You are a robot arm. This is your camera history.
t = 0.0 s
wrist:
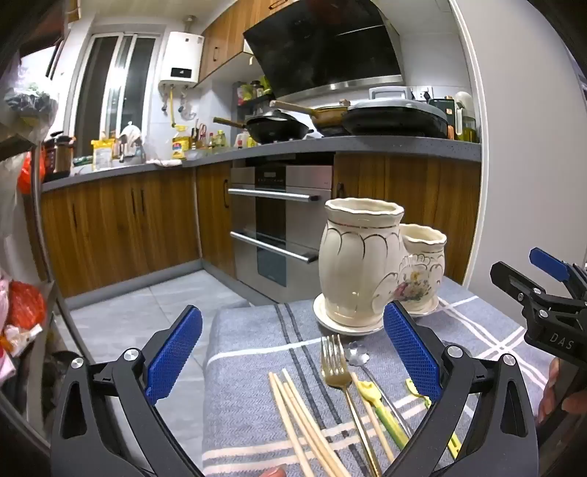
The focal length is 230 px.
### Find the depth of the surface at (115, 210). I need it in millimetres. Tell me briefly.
1019 millimetres or so.

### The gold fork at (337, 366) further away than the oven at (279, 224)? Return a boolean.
false

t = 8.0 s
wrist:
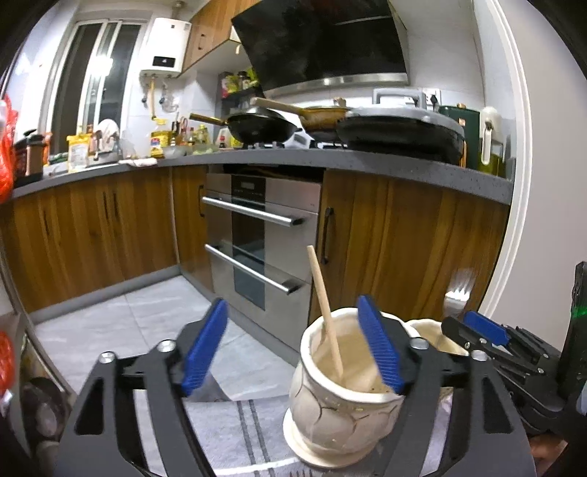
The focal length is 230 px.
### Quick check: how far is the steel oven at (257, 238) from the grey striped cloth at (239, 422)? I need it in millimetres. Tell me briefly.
Best guess: 624 millimetres.

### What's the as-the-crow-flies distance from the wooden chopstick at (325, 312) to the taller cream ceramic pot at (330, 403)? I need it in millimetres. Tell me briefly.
Straight line: 64 millimetres.

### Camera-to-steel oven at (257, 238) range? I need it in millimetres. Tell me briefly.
It's about 771 millimetres away.

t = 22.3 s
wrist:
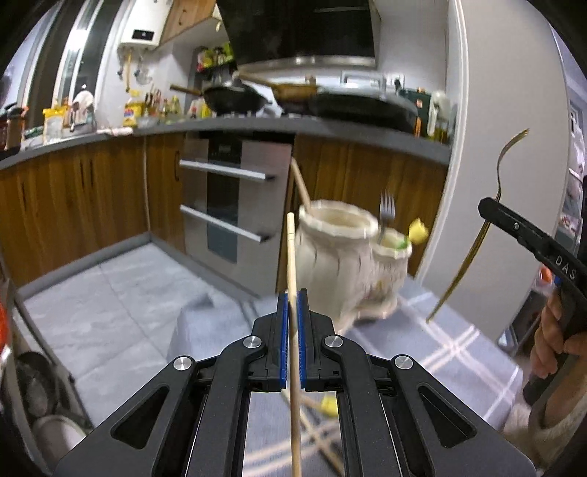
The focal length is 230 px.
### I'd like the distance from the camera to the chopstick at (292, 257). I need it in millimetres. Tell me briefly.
Close to 154 millimetres.

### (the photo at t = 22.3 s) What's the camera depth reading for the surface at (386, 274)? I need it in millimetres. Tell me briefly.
Close to 261 millimetres.

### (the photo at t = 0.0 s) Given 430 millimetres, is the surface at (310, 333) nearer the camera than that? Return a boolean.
true

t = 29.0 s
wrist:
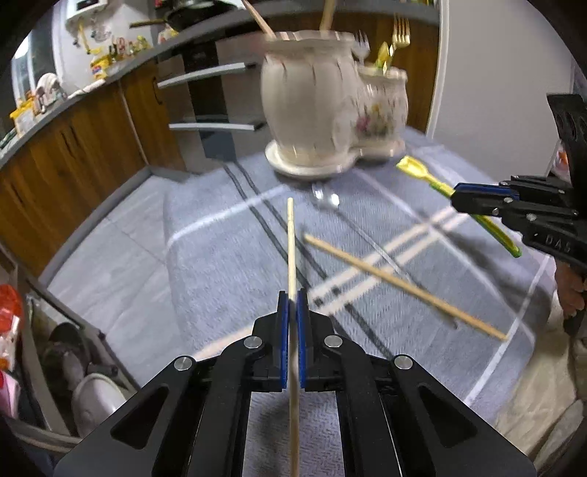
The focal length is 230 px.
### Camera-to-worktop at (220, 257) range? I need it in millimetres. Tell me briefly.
The camera is 178 millimetres from the worktop at (220, 257).

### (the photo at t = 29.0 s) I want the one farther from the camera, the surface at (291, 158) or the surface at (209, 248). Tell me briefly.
The surface at (291, 158), by depth.

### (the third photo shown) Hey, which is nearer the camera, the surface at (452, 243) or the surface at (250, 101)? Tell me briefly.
Going with the surface at (452, 243).

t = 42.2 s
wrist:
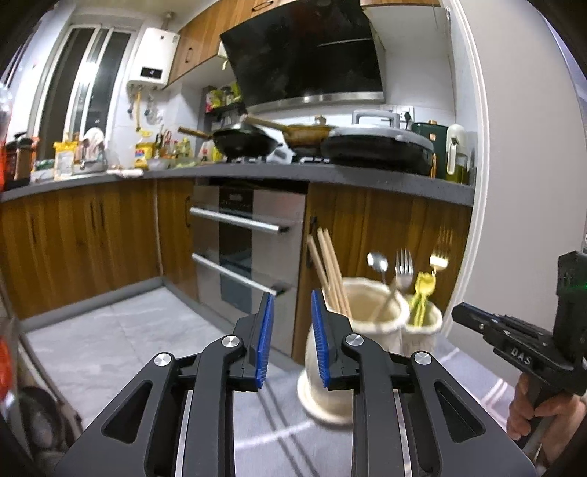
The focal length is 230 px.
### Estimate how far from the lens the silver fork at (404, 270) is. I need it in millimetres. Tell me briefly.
276 millimetres, roughly.

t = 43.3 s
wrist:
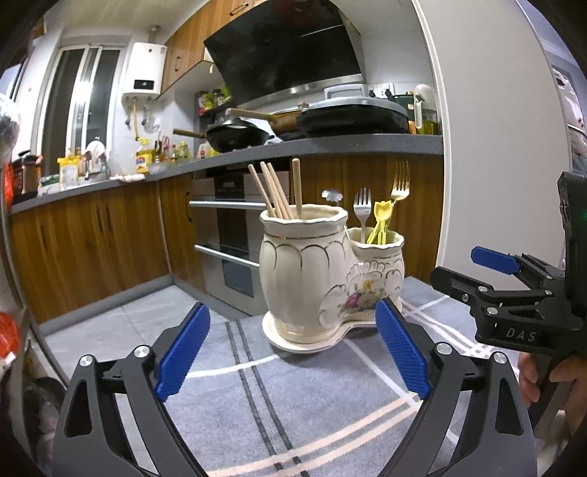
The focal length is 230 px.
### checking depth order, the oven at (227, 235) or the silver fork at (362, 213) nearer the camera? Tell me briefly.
It looks like the silver fork is nearer.

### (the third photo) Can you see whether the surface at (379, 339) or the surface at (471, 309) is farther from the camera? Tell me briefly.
The surface at (471, 309) is deeper.

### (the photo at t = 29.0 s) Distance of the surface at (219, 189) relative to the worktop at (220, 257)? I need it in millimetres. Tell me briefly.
It comes to 97 millimetres.

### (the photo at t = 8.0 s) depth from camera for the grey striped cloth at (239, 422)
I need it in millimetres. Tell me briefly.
Maybe 188 millimetres.

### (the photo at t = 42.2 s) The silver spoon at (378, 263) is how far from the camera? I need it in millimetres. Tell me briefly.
I'd estimate 268 millimetres.

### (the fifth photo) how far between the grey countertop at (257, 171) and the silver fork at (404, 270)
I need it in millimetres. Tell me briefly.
Roughly 550 millimetres.

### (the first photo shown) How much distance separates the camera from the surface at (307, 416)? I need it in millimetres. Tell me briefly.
149 millimetres.

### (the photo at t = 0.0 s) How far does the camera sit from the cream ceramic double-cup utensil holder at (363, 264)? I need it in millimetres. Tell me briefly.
About 208 millimetres from the camera.

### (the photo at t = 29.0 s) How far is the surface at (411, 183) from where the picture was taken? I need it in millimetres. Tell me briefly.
237 millimetres.

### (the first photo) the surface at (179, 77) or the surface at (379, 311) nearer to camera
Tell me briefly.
Closer: the surface at (379, 311)

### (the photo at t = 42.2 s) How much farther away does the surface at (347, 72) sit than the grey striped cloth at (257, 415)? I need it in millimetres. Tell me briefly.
That's about 647 millimetres.

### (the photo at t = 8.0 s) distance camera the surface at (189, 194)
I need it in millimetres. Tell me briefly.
It's 1064 millimetres away.

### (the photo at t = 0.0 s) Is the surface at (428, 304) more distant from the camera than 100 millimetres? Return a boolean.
true

